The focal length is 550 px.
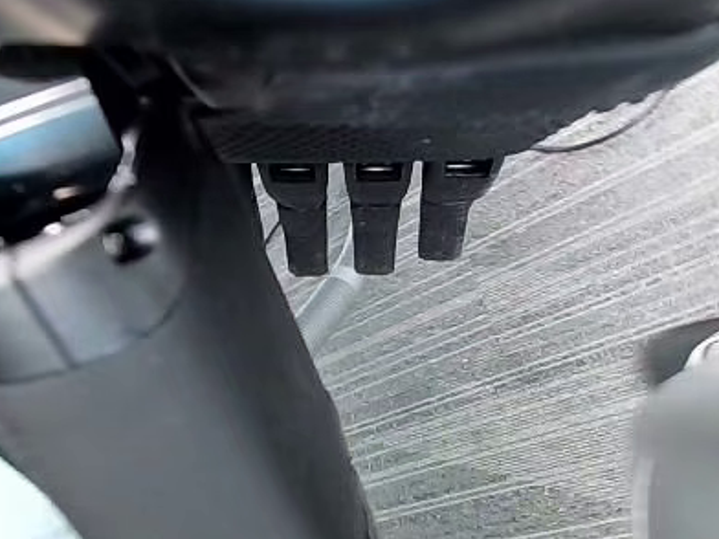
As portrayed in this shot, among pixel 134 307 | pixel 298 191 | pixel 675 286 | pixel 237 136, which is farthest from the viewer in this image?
pixel 675 286

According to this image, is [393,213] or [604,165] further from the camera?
[604,165]

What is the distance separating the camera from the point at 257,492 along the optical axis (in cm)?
6.1

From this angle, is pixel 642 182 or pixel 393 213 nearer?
pixel 393 213

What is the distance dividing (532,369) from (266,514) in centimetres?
59.5

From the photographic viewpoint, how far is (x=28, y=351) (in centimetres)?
4.8

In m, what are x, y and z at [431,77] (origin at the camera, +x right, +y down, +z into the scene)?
(0.007, -0.019, 0.058)

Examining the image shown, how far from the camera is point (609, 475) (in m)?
0.566

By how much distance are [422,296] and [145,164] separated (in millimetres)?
653

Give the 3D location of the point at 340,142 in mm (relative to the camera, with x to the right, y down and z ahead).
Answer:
(-3, -20, 90)

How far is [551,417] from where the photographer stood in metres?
0.602

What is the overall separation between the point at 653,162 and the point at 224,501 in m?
0.618

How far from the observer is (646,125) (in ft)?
1.923

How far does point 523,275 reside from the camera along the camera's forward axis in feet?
2.078

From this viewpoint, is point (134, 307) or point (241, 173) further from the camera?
point (241, 173)

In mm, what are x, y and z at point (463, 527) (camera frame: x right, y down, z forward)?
(121, 306, 639)

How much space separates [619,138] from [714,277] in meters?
0.170

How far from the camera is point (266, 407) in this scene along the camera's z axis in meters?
0.060

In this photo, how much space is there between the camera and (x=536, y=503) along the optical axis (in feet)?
1.972

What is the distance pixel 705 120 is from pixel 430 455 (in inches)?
18.17

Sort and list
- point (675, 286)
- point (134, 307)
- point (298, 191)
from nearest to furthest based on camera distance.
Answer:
point (134, 307)
point (298, 191)
point (675, 286)

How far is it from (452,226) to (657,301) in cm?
48.8

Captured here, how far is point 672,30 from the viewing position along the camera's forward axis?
0.055 metres
